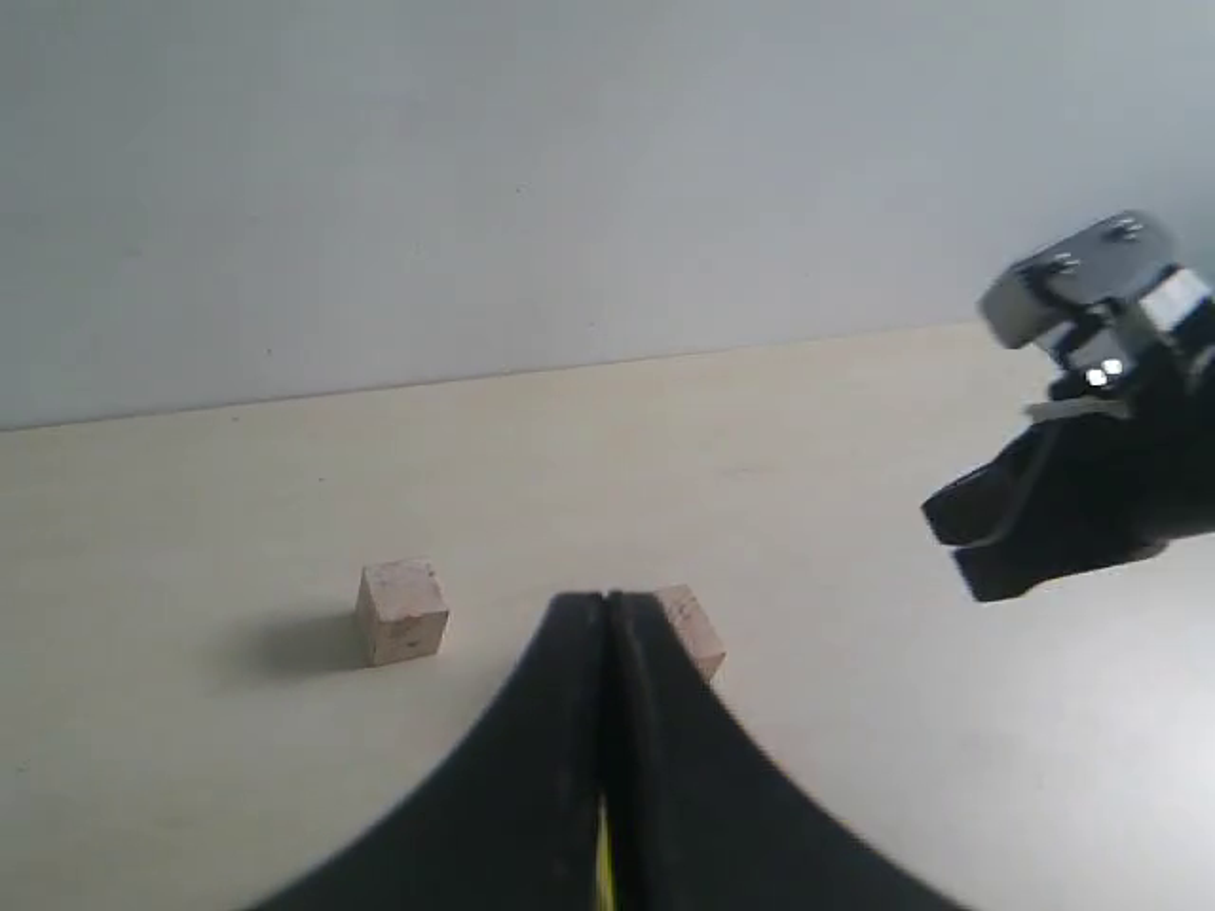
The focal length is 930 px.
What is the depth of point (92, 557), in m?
0.528
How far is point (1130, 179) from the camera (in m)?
0.990
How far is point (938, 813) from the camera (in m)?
0.549
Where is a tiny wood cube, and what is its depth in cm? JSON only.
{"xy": [686, 608], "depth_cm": 54.7}
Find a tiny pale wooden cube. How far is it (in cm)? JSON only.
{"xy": [403, 612], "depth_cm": 50.4}
